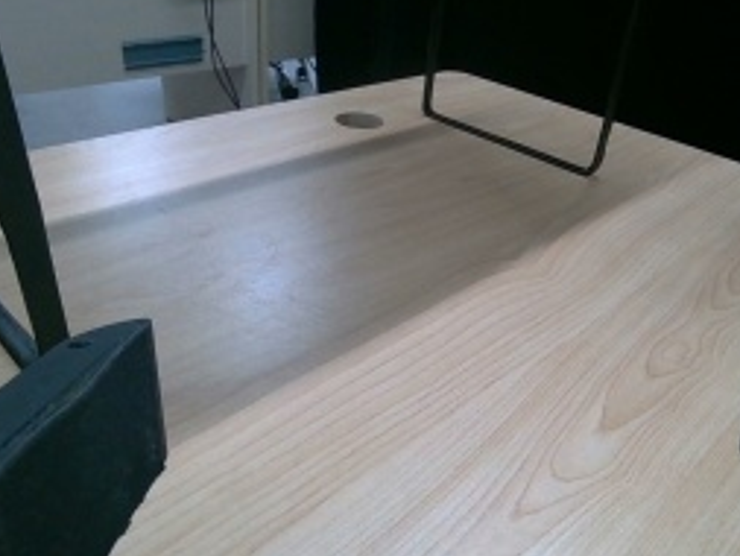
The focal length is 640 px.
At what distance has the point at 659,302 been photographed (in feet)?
1.577

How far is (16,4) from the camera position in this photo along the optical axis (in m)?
1.465

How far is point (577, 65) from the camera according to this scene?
133.5 centimetres

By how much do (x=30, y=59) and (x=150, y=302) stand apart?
1.396 meters

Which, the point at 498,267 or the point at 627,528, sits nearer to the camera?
the point at 627,528

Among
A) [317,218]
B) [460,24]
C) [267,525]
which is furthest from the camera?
[460,24]

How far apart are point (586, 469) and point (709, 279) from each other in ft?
0.883

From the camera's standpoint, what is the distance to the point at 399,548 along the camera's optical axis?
281mm

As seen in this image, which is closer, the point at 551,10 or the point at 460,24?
the point at 551,10

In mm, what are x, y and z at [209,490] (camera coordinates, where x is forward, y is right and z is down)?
(302, -77, 101)

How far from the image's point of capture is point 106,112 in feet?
7.246

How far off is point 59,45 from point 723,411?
165.7 centimetres

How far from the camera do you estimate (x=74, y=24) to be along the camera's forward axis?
1.569m

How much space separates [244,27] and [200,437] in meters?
1.756

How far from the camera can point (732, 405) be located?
383 mm

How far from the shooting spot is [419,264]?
502mm

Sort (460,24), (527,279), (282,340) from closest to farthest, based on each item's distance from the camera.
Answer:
(282,340) < (527,279) < (460,24)

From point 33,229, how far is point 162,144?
1.540 ft

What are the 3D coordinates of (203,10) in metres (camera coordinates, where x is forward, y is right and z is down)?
(1.764, -0.450, -0.723)

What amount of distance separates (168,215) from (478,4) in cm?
119.0

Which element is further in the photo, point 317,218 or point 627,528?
point 317,218

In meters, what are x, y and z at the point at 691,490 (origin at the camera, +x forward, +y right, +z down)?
(0.322, 0.168, 0.111)

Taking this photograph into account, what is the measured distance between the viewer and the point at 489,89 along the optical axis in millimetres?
970
